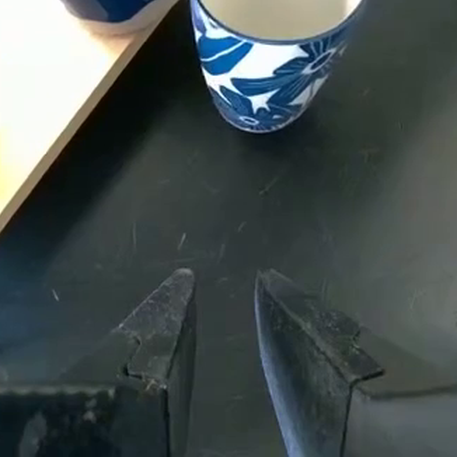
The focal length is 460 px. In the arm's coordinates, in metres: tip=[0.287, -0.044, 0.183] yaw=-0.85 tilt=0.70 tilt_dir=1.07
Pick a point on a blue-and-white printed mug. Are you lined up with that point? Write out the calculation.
Blue-and-white printed mug: pixel (279, 3)
Spot straight below the gripper: (288, 326)
Gap right in the picture ≈ 0.014 m
Gap up in the picture ≈ 0.163 m
Picture right, in the arm's axes = (cos(yaw), sin(yaw)) = (cos(-0.85), sin(-0.85)) = (0.660, -0.751)
Picture up, in the arm's axes = (-sin(yaw), cos(yaw)) = (0.751, 0.660)
Move = gap right × picture right + gap up × picture up = 0.014 × (0.660, -0.751) + 0.163 × (0.751, 0.660) = (0.132, 0.097) m
Goal = tip + move = (0.287, -0.044) + (0.132, 0.097) = (0.419, 0.053) m
Distance to move = √(0.132² + 0.097²) = 0.164 m
Lined up (within 0.02 m)? 0.164 ≥ 0.02, so no
